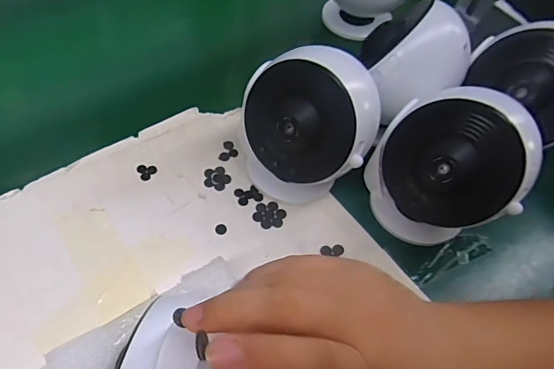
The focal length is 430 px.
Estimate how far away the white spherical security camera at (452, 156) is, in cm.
34.9
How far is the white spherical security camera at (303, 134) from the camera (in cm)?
36.6
